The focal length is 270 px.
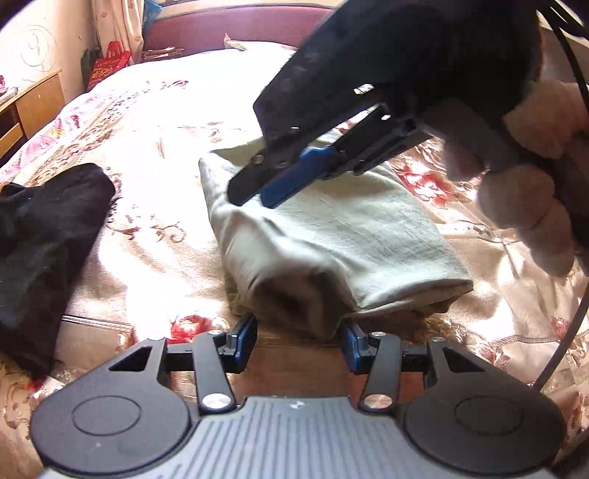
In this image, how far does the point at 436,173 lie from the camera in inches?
15.39

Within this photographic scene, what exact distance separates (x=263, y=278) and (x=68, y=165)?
1.620 ft

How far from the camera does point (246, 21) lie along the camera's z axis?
1506mm

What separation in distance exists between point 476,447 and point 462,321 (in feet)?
0.68

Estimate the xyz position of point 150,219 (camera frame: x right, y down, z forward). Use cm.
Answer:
(-16.1, -3.9, 27.2)

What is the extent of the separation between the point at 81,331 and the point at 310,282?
0.697 ft

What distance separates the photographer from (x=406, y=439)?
46mm

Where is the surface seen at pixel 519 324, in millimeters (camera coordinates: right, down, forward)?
(230, 70, 207)

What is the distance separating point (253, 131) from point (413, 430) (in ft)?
1.46

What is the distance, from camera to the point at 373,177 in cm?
23.9

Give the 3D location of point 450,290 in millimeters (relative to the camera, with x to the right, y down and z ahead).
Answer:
(106, 24, 167)

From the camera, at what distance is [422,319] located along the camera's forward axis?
20.4 centimetres

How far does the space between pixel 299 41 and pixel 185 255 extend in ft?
7.10

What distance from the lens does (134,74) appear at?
0.78 metres

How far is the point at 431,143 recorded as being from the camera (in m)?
0.47

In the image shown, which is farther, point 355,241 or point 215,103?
point 215,103

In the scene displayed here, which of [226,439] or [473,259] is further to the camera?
[473,259]

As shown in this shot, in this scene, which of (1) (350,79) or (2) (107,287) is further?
(2) (107,287)

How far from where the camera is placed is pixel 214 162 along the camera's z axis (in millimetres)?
232

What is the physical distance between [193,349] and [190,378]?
0.317 ft

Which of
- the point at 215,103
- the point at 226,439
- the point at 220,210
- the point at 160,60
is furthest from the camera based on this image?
the point at 160,60

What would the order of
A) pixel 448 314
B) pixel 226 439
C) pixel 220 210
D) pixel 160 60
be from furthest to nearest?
pixel 160 60 > pixel 448 314 > pixel 220 210 > pixel 226 439

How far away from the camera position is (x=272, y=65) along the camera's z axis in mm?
793
